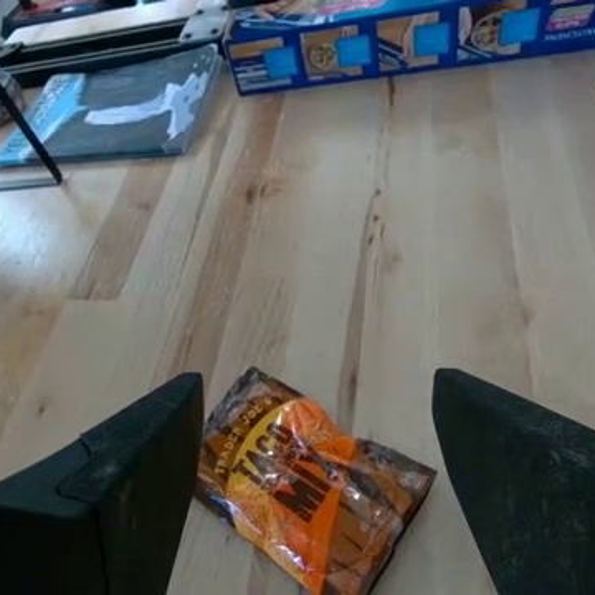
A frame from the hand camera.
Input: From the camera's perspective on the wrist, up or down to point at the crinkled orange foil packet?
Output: Down.
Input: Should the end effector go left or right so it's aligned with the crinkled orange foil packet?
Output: Right.
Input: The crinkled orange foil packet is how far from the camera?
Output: ~25.2 centimetres.
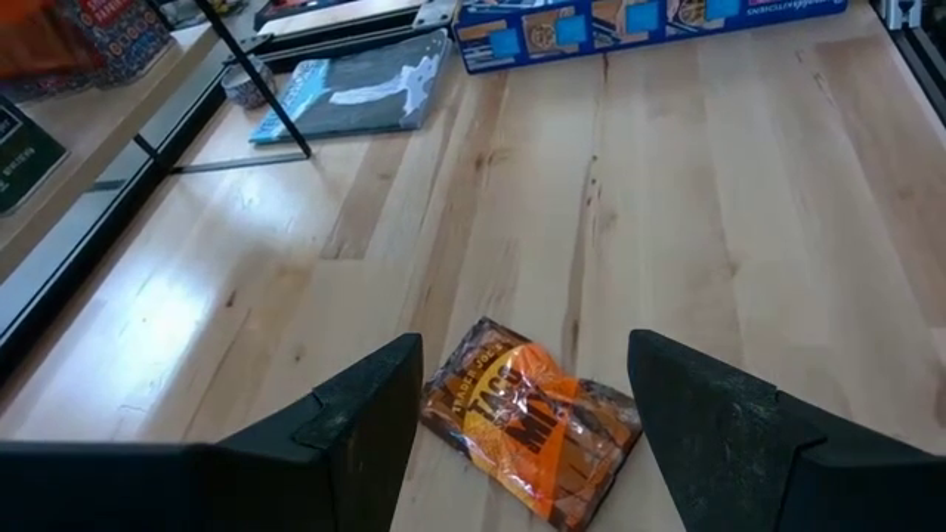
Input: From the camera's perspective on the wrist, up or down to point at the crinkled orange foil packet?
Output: Down.
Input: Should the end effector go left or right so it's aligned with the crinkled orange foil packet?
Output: Right.
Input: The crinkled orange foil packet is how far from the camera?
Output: ~25.3 centimetres.
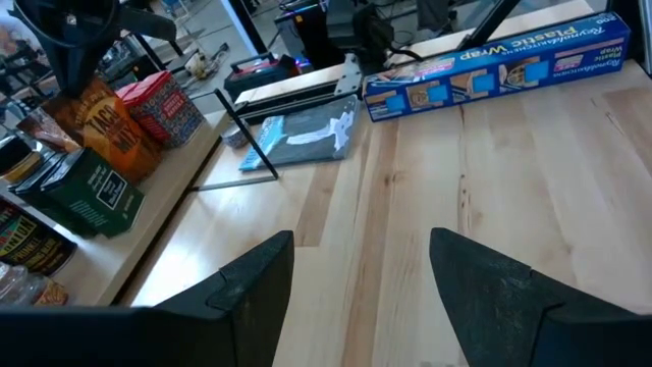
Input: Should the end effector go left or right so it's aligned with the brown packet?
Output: Left.
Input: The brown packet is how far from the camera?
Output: ~34.3 centimetres.
